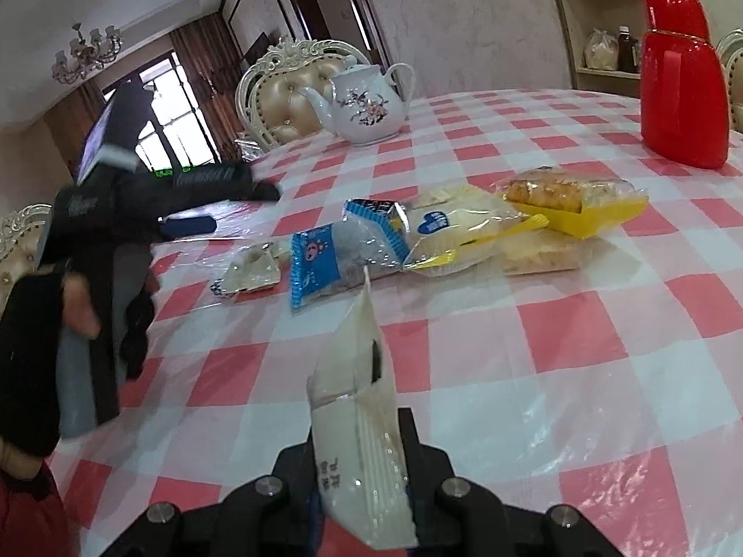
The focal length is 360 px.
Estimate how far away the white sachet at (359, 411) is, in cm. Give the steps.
True size ≈ 2.4 cm
Endpoints: (310, 418), (397, 406)
Apparent size = √((397 - 310)² + (418 - 406)²) = 88 px
Distance = focal length × true size / apparent size = 360 × 2.4 / 88 = 9.8 cm
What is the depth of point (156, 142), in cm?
388.0
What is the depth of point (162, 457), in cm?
19.8
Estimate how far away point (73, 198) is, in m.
0.123
